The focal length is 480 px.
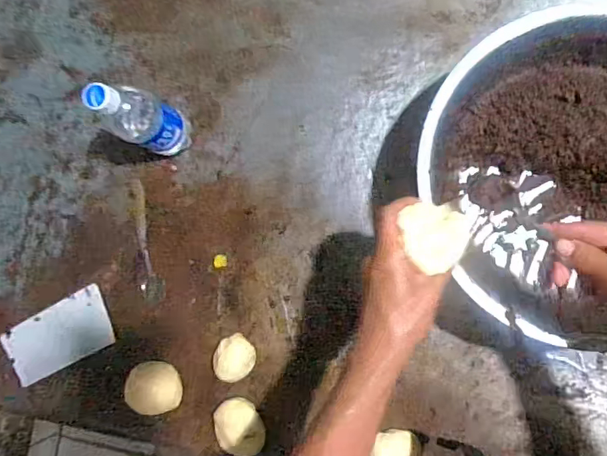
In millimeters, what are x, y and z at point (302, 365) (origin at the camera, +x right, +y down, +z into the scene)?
(0, 179, 637)

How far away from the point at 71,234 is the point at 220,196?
22.5cm

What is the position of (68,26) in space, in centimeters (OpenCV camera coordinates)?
(-32.3, -28.0, 71.9)

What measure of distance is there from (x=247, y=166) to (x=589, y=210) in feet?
1.450

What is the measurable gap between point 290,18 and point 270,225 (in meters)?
0.279

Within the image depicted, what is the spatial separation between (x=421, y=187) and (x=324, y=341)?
0.254m

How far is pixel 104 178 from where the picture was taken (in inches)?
28.06

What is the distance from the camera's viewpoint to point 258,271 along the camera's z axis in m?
0.657

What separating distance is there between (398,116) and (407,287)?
29.6cm

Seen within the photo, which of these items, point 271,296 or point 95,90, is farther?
point 271,296

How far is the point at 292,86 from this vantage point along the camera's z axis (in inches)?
25.42

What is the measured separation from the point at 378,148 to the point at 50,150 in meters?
0.459

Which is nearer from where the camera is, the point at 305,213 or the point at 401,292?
the point at 401,292

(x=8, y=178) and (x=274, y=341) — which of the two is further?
(x=8, y=178)

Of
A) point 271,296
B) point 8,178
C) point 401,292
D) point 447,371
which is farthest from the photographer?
point 8,178

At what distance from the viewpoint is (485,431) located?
576mm

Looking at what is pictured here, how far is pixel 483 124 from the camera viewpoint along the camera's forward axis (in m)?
0.566

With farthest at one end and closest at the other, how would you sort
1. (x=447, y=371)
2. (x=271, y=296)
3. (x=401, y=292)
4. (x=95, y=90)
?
(x=271, y=296) → (x=447, y=371) → (x=95, y=90) → (x=401, y=292)

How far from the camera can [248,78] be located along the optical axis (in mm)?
654

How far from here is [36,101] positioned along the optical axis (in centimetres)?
72.4

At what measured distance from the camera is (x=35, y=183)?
730 mm

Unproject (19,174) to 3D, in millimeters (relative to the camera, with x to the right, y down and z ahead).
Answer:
(-394, -76, 735)

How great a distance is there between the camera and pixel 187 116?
2.232 feet
